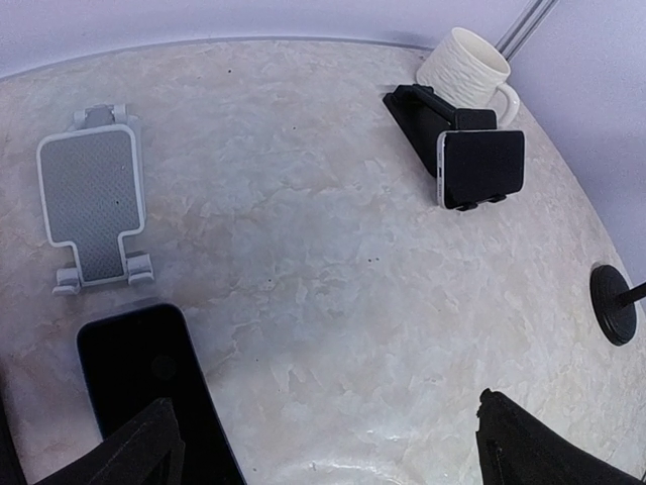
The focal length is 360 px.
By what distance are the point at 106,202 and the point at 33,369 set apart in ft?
0.384

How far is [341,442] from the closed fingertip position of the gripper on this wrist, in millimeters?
135

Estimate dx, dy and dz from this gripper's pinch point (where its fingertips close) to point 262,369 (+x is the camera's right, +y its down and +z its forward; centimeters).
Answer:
(-4.0, 2.8, 11.8)

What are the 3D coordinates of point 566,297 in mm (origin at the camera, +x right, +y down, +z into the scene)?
(277, 62, 339)

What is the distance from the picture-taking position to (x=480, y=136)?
0.303 metres

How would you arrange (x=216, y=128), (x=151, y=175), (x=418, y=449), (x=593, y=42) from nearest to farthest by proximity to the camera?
1. (x=418, y=449)
2. (x=151, y=175)
3. (x=216, y=128)
4. (x=593, y=42)

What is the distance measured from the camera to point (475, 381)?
0.255 metres

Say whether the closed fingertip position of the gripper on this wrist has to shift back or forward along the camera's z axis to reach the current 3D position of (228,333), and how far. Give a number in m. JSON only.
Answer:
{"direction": "forward", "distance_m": 0.122}

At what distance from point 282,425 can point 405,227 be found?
18.8 cm

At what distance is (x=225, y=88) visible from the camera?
12.23 inches

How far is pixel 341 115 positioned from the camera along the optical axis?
13.46 inches

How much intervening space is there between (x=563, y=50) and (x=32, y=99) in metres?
0.784

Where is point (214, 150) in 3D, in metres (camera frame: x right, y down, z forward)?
(-0.089, -0.076, 0.275)

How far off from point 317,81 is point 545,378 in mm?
382

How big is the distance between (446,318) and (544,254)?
180mm

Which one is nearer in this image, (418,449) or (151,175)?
(418,449)

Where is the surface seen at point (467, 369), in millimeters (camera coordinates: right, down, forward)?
(115, 101, 258)

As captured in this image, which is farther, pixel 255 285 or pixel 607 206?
pixel 607 206

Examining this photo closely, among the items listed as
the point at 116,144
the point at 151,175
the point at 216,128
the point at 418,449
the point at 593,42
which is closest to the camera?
the point at 116,144

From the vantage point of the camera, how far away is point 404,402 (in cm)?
23.0

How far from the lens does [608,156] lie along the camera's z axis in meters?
0.471

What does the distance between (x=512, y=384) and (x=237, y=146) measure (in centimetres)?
31.2

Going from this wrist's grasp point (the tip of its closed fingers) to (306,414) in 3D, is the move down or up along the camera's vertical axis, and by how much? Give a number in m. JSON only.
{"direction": "down", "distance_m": 0.057}

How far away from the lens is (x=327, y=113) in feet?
1.103

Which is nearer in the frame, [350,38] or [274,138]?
[274,138]

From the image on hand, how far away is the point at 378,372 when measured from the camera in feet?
0.771

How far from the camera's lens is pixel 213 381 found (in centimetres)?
20.0
